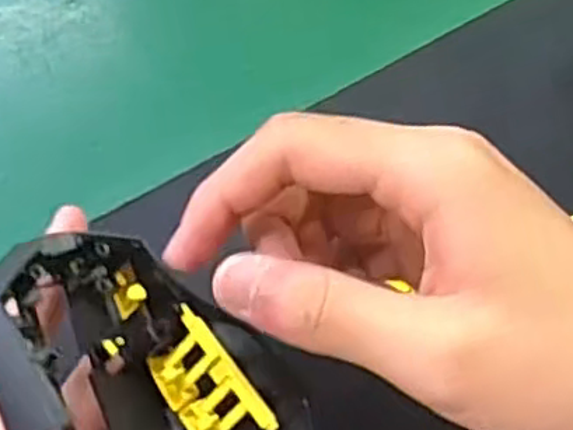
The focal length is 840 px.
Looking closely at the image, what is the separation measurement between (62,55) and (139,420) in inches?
8.20

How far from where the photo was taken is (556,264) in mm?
210

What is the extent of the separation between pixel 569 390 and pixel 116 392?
13.0 cm

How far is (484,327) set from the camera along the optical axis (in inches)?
7.96

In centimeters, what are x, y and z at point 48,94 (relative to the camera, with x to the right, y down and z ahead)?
(-10.8, -5.5, 39.2)

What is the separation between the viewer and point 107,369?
257 millimetres

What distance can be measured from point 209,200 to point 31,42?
213 millimetres

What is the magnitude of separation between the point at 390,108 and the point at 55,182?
0.487 ft

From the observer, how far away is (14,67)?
1.304 ft

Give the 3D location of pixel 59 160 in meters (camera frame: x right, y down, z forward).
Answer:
(-0.097, -0.024, 0.372)

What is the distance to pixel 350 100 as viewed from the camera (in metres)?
0.38

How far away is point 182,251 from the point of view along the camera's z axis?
0.780 feet

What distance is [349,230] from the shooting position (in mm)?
277

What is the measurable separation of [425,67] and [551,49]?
65 millimetres

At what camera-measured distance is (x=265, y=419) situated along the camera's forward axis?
0.803 feet

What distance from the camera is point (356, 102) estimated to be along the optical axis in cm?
37.9

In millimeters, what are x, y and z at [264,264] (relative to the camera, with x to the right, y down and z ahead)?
(-6, 13, 227)

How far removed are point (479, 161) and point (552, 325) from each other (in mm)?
45
